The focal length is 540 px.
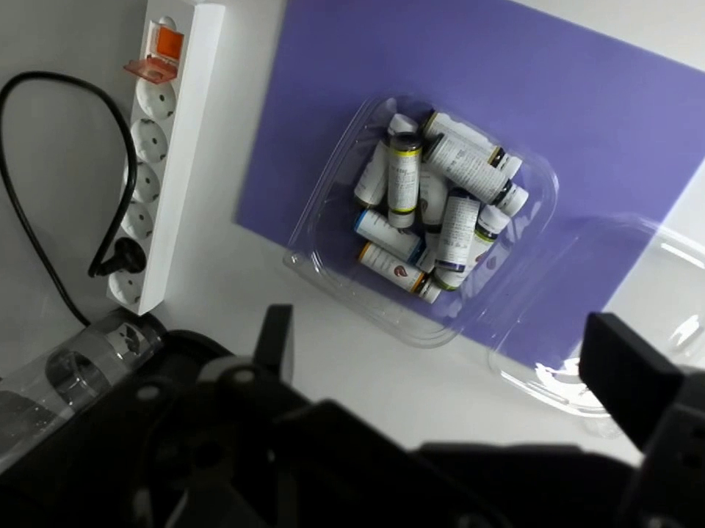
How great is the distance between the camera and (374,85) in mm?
434

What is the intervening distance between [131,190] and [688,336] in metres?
0.470

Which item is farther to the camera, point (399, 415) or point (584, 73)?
point (399, 415)

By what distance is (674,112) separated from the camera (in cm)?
37.6

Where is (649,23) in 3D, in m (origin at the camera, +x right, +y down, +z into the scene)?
(0.195, -0.159, 0.361)

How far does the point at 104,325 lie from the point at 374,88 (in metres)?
0.402

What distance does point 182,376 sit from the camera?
0.588 meters

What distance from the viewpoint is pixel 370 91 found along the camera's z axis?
436mm

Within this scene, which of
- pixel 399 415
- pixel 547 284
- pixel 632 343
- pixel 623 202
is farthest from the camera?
pixel 399 415

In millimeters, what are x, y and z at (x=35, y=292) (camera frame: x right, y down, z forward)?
(-405, 36, 679)

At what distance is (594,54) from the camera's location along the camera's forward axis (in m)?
0.378

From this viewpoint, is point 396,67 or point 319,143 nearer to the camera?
point 396,67

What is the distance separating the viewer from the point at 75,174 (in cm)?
57.7

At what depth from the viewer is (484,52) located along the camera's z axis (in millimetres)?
399

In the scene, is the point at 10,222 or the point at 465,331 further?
the point at 10,222

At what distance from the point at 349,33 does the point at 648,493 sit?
411mm

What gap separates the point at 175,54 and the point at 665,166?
1.271 ft

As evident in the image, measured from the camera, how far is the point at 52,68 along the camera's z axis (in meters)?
0.532

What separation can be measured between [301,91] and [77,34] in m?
0.235

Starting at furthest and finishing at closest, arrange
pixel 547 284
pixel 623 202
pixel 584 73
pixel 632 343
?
pixel 547 284 → pixel 623 202 → pixel 584 73 → pixel 632 343

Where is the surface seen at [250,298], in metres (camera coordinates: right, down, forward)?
(-0.107, 0.036, 0.563)

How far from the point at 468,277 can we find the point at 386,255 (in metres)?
0.074

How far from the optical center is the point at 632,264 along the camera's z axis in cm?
42.4
